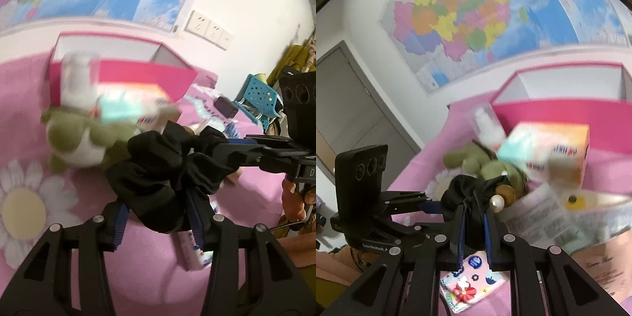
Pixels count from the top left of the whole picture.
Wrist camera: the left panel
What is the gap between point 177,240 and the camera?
151 millimetres

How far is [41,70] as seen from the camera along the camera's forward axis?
0.225 meters

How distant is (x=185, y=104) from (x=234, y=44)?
464 millimetres

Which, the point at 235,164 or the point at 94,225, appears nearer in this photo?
the point at 94,225

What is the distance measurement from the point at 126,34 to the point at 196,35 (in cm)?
24.4

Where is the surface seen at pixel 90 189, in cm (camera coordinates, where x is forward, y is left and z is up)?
(15.3, 7.5, -3.6)

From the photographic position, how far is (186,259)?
137mm

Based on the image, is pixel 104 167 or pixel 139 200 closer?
pixel 139 200

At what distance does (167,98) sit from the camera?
0.734ft

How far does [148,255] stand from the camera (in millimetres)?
131

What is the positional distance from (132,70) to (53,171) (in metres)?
0.185

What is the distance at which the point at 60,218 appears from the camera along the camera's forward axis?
0.120 meters

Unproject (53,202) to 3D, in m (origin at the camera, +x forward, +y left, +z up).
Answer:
(0.127, 0.111, -0.048)

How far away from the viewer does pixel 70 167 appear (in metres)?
0.156

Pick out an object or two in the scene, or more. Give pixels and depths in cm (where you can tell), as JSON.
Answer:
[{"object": "pink desk", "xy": [5, 122]}, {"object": "pink box", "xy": [139, 75], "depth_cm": 22.1}, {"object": "black scrunchie", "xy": [163, 170], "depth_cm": 10.1}]

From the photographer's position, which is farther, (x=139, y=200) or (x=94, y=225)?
(x=139, y=200)

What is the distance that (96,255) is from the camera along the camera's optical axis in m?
0.050

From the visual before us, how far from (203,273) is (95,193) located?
15.7cm
